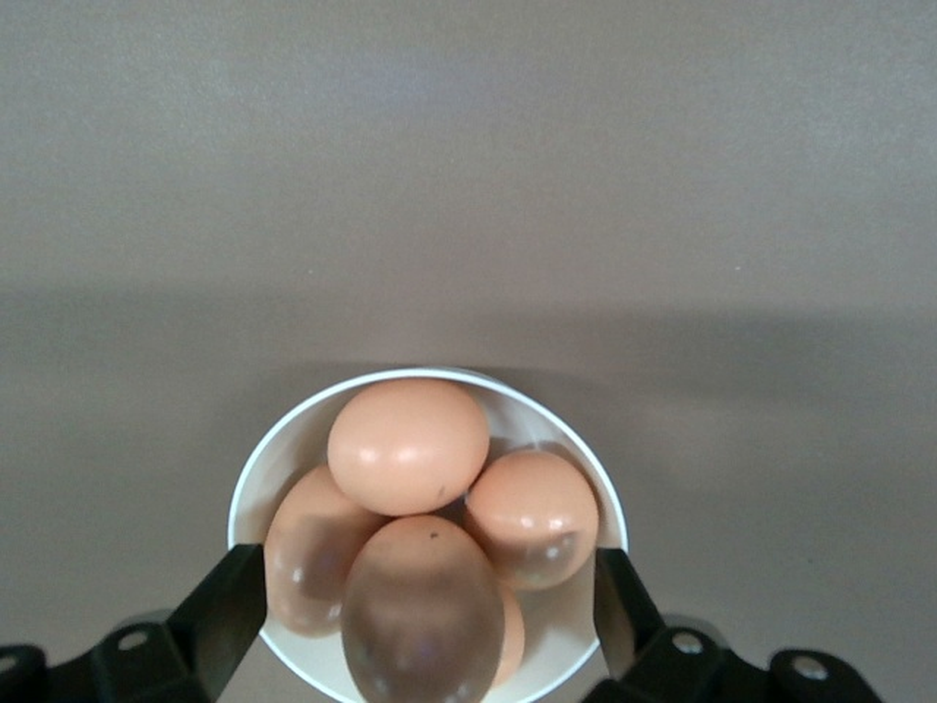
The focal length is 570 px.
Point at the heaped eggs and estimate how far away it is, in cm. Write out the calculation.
Location: (423, 549)
Opposite edges: (341, 609), (502, 609)
Size in the image = 502 - 341 = 161 px
Actual size ≈ 4.2 cm
Depth = focal length * actual size / size in the image = 570 * 4.2 / 161 = 14.9 cm
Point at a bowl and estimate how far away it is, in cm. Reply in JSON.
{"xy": [278, 454], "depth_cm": 17.3}
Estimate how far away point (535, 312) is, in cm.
19.5
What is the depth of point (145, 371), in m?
0.205
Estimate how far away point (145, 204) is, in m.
0.191
